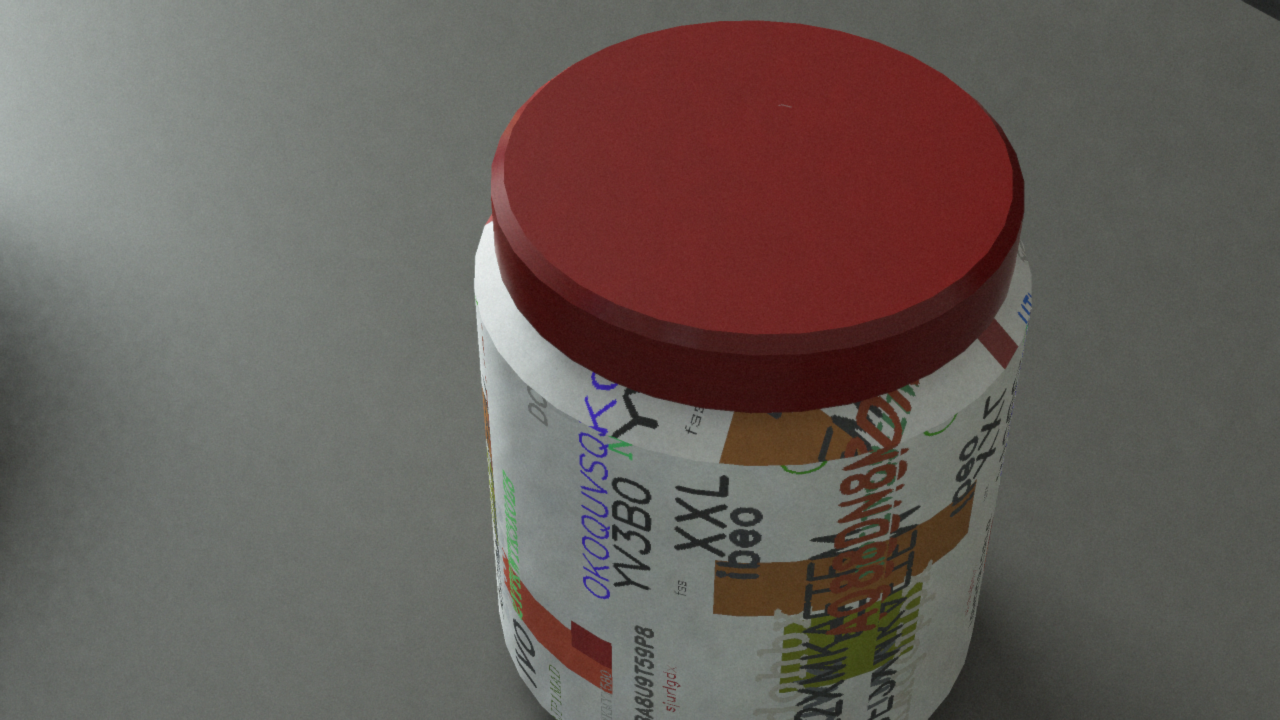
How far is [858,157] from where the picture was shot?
29.5cm

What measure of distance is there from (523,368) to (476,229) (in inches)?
6.32

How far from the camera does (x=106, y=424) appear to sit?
0.401m

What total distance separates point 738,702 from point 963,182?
0.089 meters

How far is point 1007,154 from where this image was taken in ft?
0.969

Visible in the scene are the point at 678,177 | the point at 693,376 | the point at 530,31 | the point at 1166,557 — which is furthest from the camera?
the point at 530,31

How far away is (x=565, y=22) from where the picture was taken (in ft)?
1.660

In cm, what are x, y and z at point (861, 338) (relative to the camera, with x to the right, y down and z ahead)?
(3.0, -0.3, 26.8)

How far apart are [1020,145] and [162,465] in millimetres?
212

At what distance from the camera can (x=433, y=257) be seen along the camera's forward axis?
0.438 m

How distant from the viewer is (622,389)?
0.281 meters

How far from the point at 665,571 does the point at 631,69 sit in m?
0.079

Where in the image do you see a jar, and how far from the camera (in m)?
(747,375), 0.269 m

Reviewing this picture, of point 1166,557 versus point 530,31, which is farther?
point 530,31

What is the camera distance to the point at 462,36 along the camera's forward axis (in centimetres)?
50.1

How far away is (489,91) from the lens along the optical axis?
484 mm

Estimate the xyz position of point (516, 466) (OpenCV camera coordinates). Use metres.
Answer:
(-0.019, 0.016, 0.306)
